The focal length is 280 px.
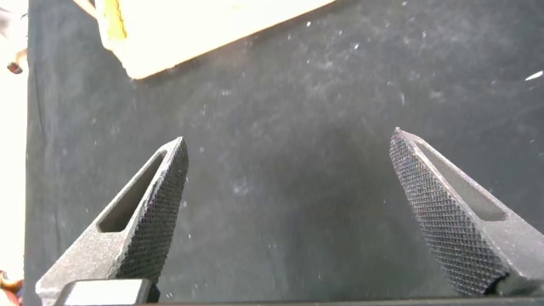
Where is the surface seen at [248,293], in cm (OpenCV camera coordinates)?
(-1.9, 14.8, 28.6)

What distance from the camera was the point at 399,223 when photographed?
29.8cm

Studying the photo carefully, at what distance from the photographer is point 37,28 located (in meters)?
0.568

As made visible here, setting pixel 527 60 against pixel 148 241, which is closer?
pixel 148 241

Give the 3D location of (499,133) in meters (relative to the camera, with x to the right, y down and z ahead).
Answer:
(0.282, -0.022, 0.330)

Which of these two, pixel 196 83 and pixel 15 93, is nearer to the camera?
pixel 196 83

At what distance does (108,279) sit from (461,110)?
1.359 feet

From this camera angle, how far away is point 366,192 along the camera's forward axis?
31.8cm

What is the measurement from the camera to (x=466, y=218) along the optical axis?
0.256ft

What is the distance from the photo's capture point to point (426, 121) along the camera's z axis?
350mm

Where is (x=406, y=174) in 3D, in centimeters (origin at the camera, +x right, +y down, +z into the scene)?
(5.7, 0.9, 11.2)

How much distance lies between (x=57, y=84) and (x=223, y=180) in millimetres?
376

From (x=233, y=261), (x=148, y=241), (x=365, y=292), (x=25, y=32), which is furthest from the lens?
(x=25, y=32)

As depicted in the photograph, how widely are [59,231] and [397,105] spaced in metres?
0.471

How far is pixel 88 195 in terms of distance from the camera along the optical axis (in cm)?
36.8

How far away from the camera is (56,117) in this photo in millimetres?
444

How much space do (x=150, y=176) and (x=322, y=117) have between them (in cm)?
30.2

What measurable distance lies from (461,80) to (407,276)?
273mm

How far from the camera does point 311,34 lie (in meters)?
0.448

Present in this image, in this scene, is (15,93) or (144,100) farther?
(15,93)

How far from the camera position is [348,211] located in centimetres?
31.1

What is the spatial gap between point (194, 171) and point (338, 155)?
7.38 inches

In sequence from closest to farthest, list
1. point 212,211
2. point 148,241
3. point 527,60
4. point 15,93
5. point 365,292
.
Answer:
point 148,241 < point 365,292 < point 212,211 < point 527,60 < point 15,93
